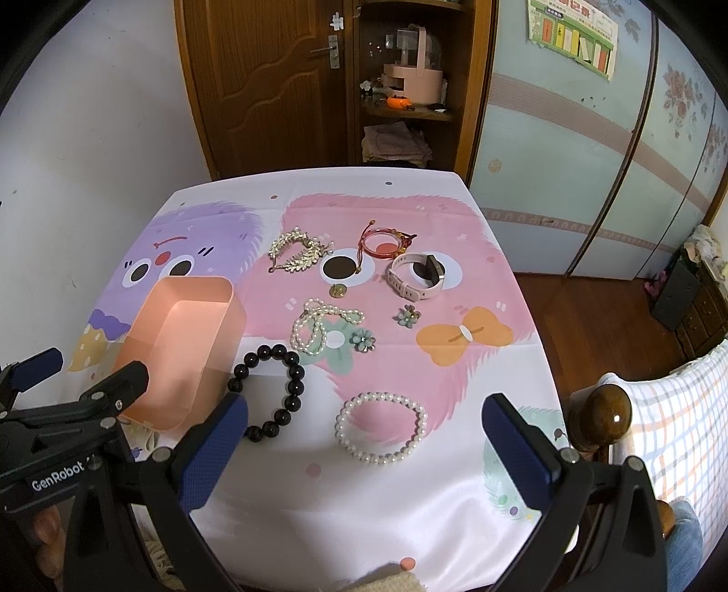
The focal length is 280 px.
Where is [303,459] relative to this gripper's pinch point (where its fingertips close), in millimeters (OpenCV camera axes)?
(-53, 88, 81)

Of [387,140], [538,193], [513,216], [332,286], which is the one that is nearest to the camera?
[332,286]

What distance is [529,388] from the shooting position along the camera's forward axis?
24.6cm

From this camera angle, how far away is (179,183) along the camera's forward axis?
3.546 ft

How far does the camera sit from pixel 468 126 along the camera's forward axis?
68.3 cm

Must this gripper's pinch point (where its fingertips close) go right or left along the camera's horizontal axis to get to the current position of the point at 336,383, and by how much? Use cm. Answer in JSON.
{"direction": "left", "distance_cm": 2.8}

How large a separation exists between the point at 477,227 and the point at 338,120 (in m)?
1.24

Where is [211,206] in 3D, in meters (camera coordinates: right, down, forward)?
(-0.299, -0.209, 0.457)

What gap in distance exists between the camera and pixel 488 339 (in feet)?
0.93

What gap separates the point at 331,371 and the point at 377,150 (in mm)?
1085

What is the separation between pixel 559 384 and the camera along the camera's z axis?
939 millimetres

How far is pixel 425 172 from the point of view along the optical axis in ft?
1.72

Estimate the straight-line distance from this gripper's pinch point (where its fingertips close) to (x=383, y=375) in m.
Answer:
0.13

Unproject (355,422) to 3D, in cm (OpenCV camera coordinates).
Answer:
(-0.9, 9.5, 23.2)

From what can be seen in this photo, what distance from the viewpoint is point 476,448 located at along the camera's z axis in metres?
0.21

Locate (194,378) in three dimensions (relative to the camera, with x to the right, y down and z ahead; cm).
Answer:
(-18.0, 6.8, 24.9)

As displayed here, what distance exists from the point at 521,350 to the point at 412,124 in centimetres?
133.9

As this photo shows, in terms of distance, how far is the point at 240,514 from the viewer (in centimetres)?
17.5

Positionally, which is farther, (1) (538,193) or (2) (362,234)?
(1) (538,193)

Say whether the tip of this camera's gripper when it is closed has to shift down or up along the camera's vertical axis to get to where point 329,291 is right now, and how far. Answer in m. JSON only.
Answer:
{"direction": "up", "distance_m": 0.062}

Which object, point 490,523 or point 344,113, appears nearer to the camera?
point 490,523

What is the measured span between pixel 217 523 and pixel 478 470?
0.771ft

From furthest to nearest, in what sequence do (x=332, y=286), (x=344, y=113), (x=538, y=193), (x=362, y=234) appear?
(x=344, y=113) > (x=538, y=193) > (x=362, y=234) > (x=332, y=286)

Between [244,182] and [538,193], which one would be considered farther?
[538,193]

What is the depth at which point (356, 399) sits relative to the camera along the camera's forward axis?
0.795 ft

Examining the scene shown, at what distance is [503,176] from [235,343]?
1014 millimetres

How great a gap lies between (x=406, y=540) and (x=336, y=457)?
0.10 m
